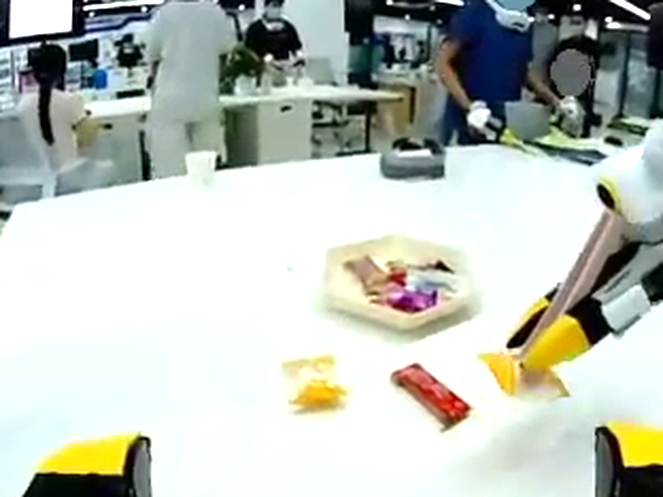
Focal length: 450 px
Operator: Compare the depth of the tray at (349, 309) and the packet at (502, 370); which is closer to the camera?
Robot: The packet
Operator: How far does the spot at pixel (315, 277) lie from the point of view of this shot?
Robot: 0.623 metres
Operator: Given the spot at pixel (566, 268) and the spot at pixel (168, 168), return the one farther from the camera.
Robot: The spot at pixel (168, 168)
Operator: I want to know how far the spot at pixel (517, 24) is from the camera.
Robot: 1.555 metres
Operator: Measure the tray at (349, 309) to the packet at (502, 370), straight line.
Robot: 0.247 metres
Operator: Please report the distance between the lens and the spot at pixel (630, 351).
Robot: 0.439 metres
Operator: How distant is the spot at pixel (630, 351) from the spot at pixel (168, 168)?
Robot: 2.260 metres
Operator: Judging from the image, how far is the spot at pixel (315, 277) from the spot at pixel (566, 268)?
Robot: 0.391 metres
